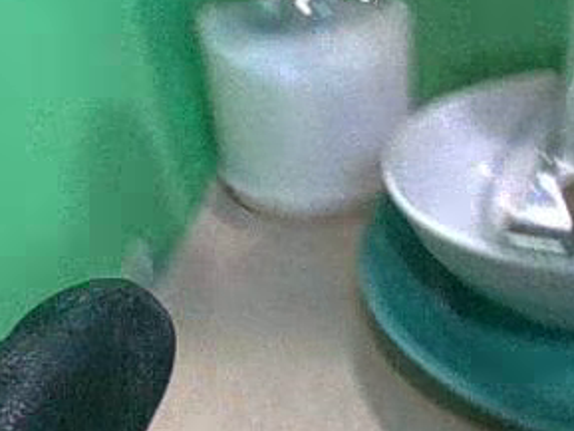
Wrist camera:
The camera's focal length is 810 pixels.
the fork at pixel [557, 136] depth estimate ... 36.0 cm
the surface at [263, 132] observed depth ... 39.5 cm
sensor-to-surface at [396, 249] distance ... 34.0 cm
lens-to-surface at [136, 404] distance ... 9.1 cm
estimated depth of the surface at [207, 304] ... 36.1 cm
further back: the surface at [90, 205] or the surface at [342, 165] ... the surface at [342, 165]
